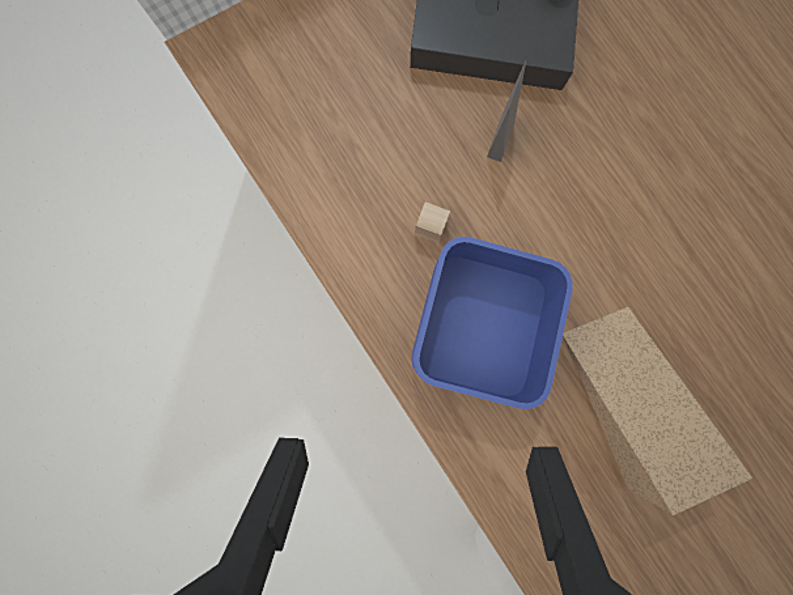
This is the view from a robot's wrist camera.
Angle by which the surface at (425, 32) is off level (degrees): 0
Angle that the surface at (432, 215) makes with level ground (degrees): 0
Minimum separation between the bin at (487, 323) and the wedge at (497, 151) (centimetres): 10.4
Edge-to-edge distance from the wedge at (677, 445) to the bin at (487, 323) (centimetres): 2.1
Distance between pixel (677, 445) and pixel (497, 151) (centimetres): 31.0
